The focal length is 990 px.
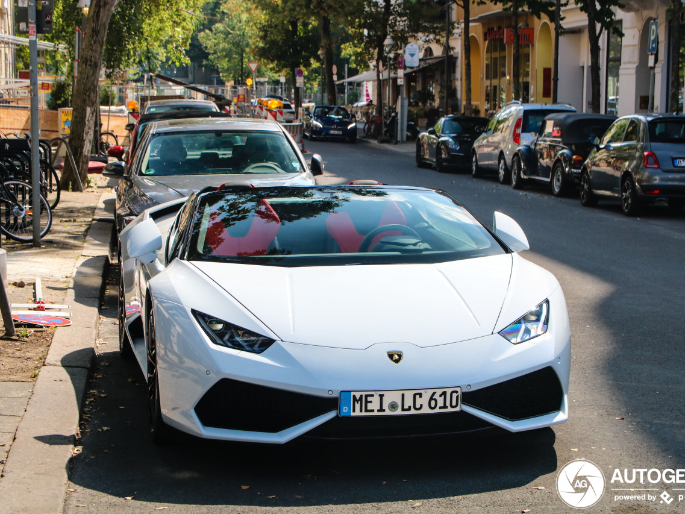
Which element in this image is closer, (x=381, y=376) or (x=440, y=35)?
(x=381, y=376)

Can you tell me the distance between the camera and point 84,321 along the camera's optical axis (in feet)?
24.1

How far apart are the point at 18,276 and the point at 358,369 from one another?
5.85 metres

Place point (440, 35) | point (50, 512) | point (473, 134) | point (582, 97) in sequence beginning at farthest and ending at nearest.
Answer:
point (440, 35), point (582, 97), point (473, 134), point (50, 512)

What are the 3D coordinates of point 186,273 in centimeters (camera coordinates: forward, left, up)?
(485, 76, -8)

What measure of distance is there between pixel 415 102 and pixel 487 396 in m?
50.0

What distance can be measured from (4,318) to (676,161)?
11.5m

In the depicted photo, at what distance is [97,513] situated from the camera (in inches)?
156

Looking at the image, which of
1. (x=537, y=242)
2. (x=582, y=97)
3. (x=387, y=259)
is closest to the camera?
(x=387, y=259)

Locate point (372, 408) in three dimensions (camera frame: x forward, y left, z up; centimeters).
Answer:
(408, -12, -63)

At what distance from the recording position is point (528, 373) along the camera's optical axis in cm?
428

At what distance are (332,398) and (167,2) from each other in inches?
1274

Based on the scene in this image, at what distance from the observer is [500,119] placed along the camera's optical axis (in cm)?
2243

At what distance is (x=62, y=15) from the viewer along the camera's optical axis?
3394 centimetres

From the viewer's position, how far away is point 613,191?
1613 centimetres

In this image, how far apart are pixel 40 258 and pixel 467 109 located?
29.1 metres

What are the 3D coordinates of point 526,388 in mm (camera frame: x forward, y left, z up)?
(4320, -806, -574)

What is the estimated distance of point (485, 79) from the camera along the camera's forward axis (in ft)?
159

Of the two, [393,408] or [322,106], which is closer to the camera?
[393,408]

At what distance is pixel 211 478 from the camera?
4.30 metres

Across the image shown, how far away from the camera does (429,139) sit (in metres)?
26.4

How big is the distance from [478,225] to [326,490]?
81.0 inches
